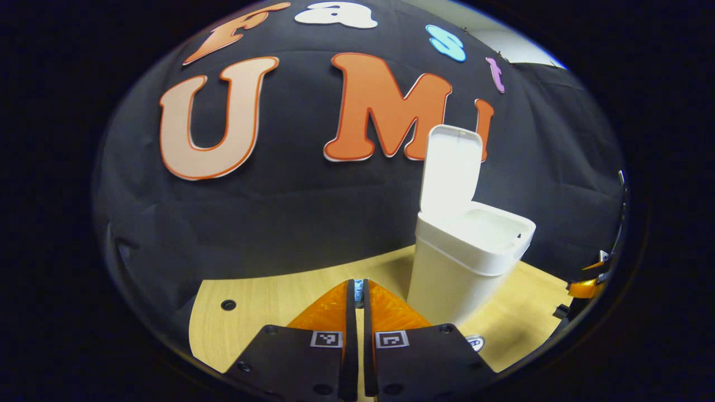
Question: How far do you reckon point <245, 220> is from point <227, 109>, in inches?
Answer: 12.3 in

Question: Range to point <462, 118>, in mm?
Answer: 465 mm

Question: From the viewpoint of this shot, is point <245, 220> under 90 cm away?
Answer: yes

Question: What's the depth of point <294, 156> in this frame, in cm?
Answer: 37.4 cm

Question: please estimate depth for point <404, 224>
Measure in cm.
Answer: 59.7 cm

